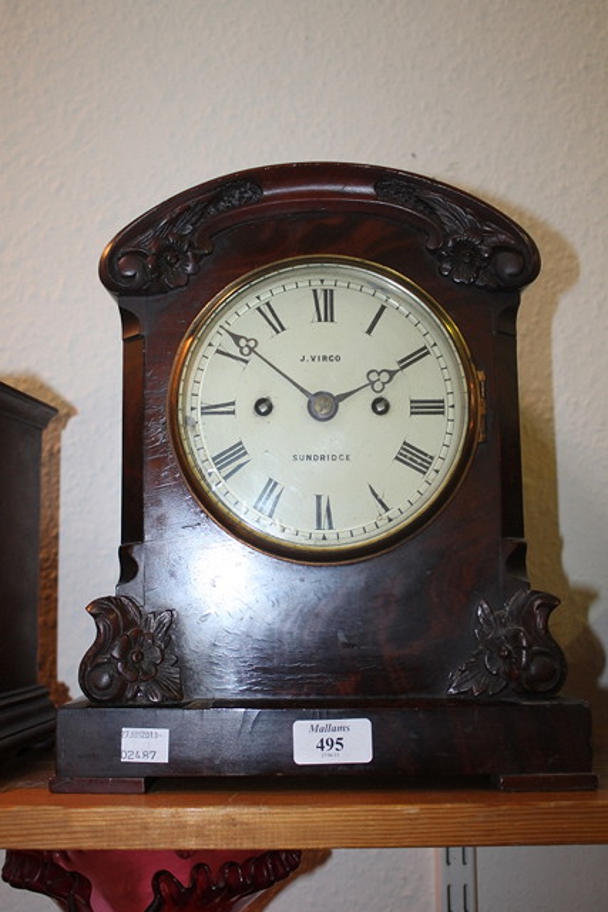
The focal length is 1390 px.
[request] does the camera sit more than 2 m from the carved rosette at <466, 238>
(yes/no)
[reply] No.
[request] the camera and the clock base plinth at <269, 741> less than 2 m apart? (yes/no)
[reply] Yes.
[request] What's the depth to the white clock dial? Reply in plain English.
[reply] It's about 0.923 m away.
[request] What's the depth of the clock wooden case at <322, 493> in this frame? Reply in plain English.
[reply] The depth is 0.917 m.
